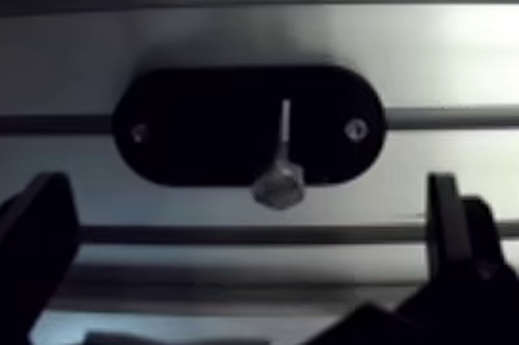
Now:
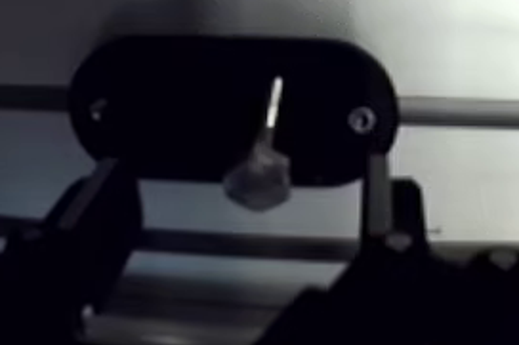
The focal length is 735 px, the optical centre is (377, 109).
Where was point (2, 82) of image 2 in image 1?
[52, 113]
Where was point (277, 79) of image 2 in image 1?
[286, 100]
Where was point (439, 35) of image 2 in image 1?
[416, 57]
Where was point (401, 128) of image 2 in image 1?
[388, 134]
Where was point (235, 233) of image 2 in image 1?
[256, 226]
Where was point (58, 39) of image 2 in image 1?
[99, 75]
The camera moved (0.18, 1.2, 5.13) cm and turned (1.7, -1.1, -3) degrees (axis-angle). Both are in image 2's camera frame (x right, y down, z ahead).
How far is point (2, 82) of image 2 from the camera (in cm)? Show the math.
In image 1: (52, 113)
Lens distortion: too large to triangulate
Depth by eye ~ 22.5 cm
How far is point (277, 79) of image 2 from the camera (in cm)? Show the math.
In image 1: (286, 100)
Lens distortion: small
With the camera's turn undone = (286, 100) rotated by (-1.7, 1.1, 3) degrees = (300, 117)
Parallax in y = 117 - 79 = 38 px
Pixels from centre = 117 - 109 = 8 px
Depth = (focal length * move down - pixels from centre * move ahead) / parallax = (735 * 1.2 - 8 * 5.13) / 38 = (882 - 41.04) / 38 = 840.96 / 38 = 22.1 cm
